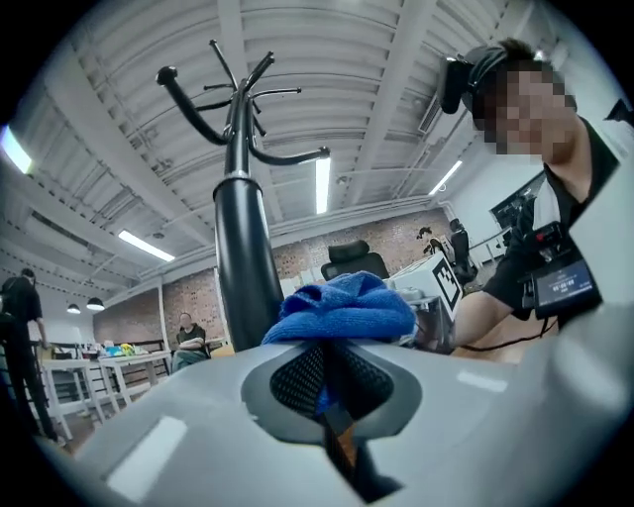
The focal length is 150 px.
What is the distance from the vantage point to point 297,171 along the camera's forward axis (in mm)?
2315

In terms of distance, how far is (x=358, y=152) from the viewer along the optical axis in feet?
7.381

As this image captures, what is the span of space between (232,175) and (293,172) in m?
2.615

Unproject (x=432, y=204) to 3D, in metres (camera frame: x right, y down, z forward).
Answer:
(3.342, -1.685, 3.837)

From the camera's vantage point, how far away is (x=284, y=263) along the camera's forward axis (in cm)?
326.0

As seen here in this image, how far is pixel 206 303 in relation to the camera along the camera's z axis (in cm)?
284.3

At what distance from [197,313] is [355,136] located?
4.739 metres

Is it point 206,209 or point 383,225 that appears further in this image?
point 383,225

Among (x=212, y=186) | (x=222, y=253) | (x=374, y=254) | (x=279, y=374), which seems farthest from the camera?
(x=212, y=186)

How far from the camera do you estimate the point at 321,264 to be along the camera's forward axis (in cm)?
330.9

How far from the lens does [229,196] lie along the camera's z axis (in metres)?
0.120

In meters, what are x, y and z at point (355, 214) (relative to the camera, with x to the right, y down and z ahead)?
(0.762, -1.073, 3.439)

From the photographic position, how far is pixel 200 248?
2780mm

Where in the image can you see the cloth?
[341, 305]

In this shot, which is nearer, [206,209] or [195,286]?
[206,209]

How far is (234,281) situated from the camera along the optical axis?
0.342 ft

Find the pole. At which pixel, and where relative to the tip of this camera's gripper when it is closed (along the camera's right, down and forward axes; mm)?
(246,258), offset (-68, -54, 0)

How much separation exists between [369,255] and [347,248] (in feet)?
0.623

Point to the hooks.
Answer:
[237, 94]

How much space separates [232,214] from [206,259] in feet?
13.348
